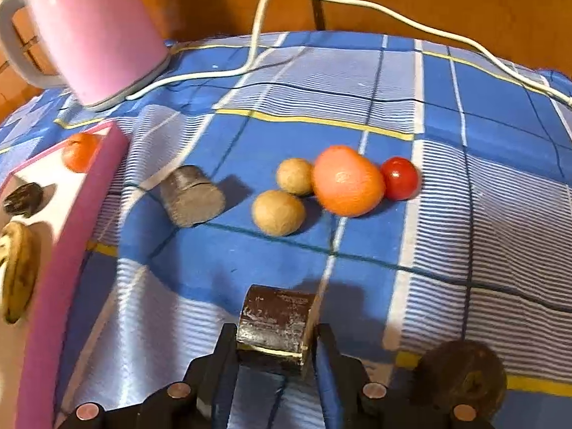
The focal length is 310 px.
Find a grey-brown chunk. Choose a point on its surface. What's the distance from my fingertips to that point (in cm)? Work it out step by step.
Where the fingertips would meet: at (278, 334), depth ~ 12.9 cm
Grey-brown chunk: at (191, 202), depth ~ 16.9 cm
Ahead = object depth - fingertip depth = 16.9 - 12.9 = 4.0 cm
Right of the fingertips ~ -4.9 cm
Down from the fingertips ~ -6.4 cm
Total distance = sqrt(ahead**2 + right**2 + down**2) = sqrt(4.0**2 + (-4.9)**2 + (-6.4)**2) = 9.0 cm
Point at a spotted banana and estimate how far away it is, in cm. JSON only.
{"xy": [17, 271], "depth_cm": 16.6}
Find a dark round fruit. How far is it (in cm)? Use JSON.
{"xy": [461, 376], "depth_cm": 9.7}
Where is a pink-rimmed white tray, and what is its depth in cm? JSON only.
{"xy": [48, 301], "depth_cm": 14.5}
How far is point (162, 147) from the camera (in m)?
0.22
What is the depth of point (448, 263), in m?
0.14
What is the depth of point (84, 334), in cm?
15.5
